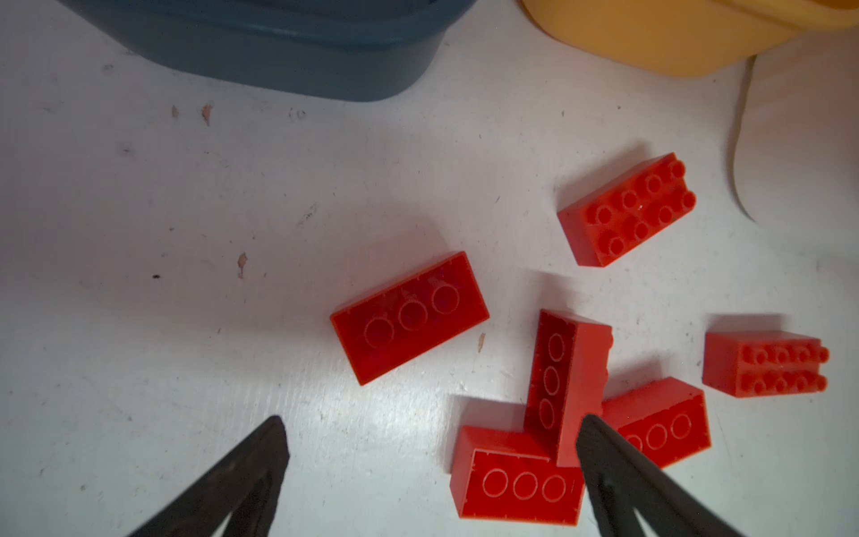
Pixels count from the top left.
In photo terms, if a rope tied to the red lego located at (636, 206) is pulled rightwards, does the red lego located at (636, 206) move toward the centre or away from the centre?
away from the centre
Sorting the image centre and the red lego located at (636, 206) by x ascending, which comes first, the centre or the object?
the centre
